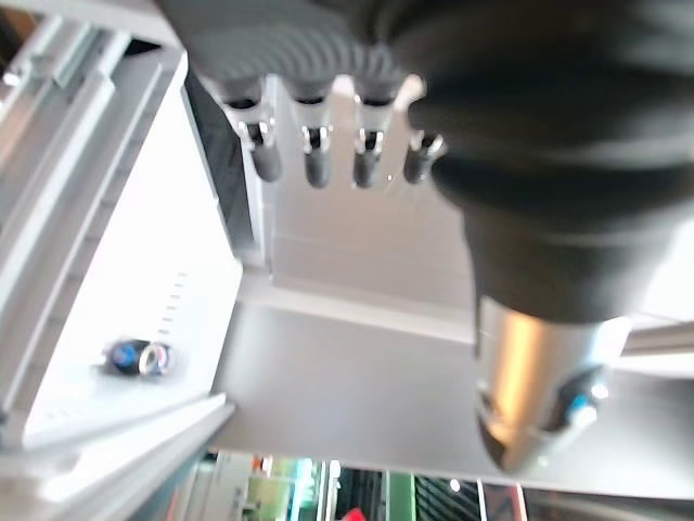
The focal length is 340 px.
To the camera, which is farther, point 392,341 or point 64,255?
point 392,341

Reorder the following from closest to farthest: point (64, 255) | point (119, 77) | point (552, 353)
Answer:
1. point (552, 353)
2. point (64, 255)
3. point (119, 77)

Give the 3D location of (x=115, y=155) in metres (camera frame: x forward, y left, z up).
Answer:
(0.280, 0.196, 0.102)

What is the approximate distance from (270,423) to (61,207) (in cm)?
58.1

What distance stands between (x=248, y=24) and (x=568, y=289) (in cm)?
8.3

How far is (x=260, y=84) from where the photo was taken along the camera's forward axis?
10.3cm

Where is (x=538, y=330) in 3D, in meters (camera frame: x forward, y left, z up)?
(0.077, -0.041, -0.011)

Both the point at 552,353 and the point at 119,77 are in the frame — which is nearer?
the point at 552,353

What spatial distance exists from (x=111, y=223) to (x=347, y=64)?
25.6 centimetres

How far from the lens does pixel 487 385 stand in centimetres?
9.9

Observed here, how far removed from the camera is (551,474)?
0.780 metres

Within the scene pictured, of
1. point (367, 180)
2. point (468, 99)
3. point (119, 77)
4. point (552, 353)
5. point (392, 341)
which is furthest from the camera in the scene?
point (392, 341)

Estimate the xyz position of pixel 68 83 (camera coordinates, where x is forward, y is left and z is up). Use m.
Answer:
(0.314, 0.266, 0.183)

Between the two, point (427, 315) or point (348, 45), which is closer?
point (348, 45)

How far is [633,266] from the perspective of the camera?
6.2 centimetres

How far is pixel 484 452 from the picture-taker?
772mm

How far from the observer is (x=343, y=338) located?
82.8cm

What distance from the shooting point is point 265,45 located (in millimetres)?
73

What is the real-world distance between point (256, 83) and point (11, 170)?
0.307 m

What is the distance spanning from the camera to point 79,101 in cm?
30.0

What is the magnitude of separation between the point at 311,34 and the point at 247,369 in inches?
30.16

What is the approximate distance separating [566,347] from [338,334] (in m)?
0.766

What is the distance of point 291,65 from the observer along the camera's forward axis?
3.10 inches
